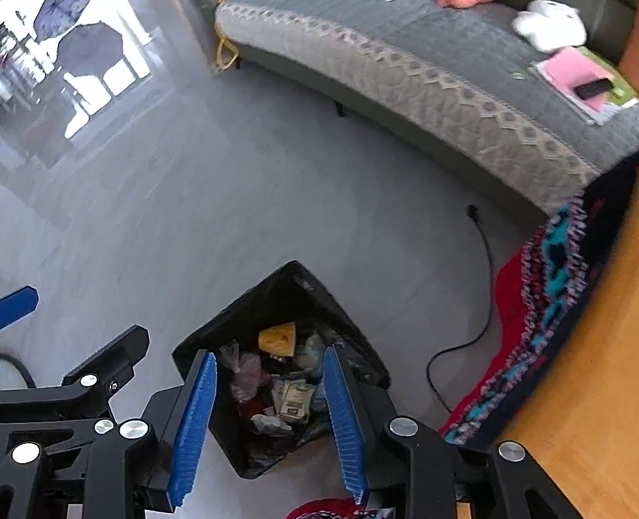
Q1. which one is more distant pixel (220, 111) or pixel (526, 370)
A1. Pixel (220, 111).

Q2. Say which is more distant from the camera: pixel (320, 371) or pixel (63, 172).
A2. Pixel (63, 172).

Q3. What's the distance from my viewpoint to pixel (400, 189)?
A3. 41.9 inches.

Q4. the camera and pixel (366, 305) less than 60 inches apart? Reply YES or NO.
A4. YES.

Q5. What depth would a depth sensor at the camera report for pixel (357, 101)?
A5. 37.7 inches.

Q6. Roughly how far is pixel (526, 370) from pixel (400, 189) in the actual scene?
A6. 29.6 inches.

